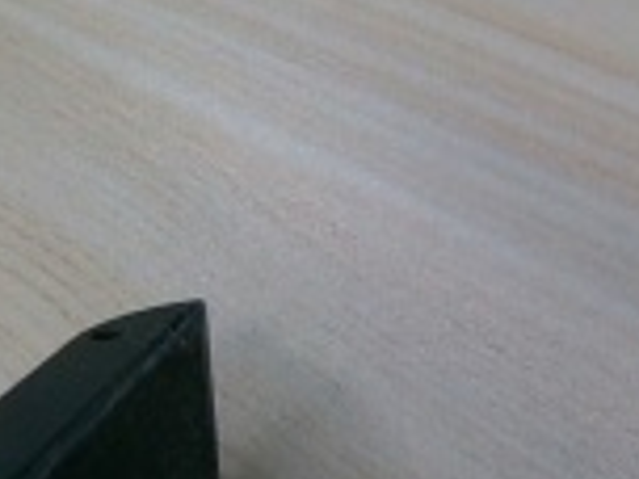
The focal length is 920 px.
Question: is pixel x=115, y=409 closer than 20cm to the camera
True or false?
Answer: true

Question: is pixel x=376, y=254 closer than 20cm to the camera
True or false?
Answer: true

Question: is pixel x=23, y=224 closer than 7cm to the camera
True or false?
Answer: false

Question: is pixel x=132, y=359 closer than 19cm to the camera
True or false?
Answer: true

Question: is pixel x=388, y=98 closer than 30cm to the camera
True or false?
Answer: true

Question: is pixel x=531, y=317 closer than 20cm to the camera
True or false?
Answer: true

